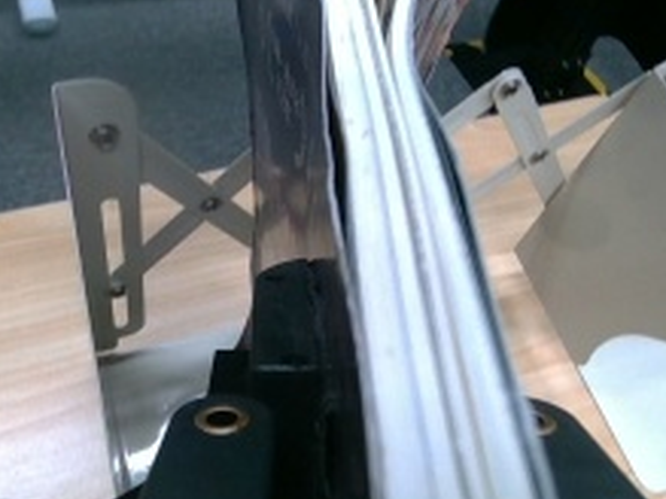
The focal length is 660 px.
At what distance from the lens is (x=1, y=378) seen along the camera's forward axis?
299 millimetres

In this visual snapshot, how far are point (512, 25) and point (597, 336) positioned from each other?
4.182ft

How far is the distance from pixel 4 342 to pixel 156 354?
75 millimetres

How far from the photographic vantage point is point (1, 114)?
121.5cm

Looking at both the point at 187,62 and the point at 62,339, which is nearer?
the point at 62,339

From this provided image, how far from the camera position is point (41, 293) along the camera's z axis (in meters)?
0.329

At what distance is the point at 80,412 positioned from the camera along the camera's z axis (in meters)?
0.298

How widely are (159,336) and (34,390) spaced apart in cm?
6.5

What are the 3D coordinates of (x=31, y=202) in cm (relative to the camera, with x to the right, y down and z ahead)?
(-52.8, -8.3, 111.5)

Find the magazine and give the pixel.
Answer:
(418,217)

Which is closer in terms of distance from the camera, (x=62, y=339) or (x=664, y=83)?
(x=664, y=83)

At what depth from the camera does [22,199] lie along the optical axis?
111.6cm

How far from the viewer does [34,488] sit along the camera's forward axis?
10.81 inches

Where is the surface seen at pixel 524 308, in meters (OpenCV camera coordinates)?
(0.109, 0.035, 0.392)

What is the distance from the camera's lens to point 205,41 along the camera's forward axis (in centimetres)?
146.0

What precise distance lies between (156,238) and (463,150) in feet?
0.859

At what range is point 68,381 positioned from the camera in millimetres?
306

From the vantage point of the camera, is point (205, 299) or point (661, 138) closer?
point (661, 138)
